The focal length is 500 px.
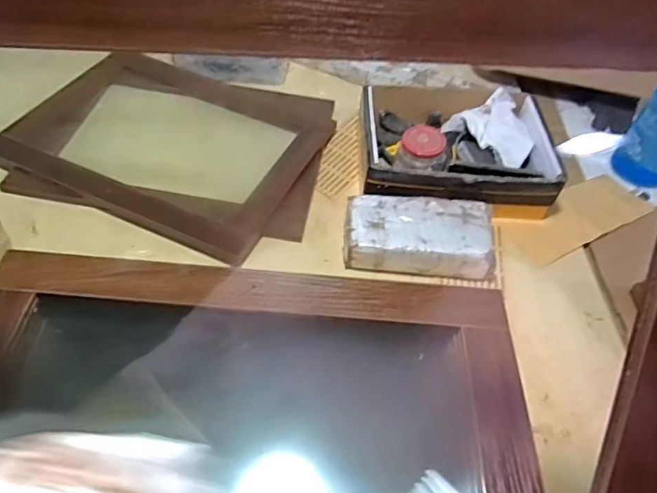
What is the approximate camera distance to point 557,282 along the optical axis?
2.455 ft

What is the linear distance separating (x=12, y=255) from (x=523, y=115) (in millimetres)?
791

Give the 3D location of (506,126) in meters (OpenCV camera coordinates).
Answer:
(0.300, -0.202, 0.849)

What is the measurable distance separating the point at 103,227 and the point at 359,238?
0.380 metres

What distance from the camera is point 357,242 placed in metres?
0.703

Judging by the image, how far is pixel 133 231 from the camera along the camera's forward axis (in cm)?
74.6

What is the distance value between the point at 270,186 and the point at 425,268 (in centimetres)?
27.3

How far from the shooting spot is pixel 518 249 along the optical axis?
0.791 m

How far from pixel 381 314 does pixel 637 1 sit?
312mm

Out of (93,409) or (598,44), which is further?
(93,409)

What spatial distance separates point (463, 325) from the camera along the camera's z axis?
45.3cm

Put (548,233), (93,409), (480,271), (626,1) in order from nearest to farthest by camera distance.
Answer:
(626,1), (93,409), (480,271), (548,233)

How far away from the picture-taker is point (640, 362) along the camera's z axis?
0.268 meters

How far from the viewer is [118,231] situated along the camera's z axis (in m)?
0.742

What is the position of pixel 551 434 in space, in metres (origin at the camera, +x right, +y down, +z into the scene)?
(0.265, 0.223, 0.597)

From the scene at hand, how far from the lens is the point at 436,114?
0.889 metres

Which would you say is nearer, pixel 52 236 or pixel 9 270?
pixel 9 270

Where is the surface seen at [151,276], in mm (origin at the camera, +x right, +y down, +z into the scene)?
(-165, 28, 468)

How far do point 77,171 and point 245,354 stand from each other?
0.417 meters

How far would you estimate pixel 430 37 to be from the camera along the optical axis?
0.211 m

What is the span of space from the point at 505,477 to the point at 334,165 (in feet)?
1.956

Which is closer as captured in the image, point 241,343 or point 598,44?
point 598,44

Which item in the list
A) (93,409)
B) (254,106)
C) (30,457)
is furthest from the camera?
(254,106)
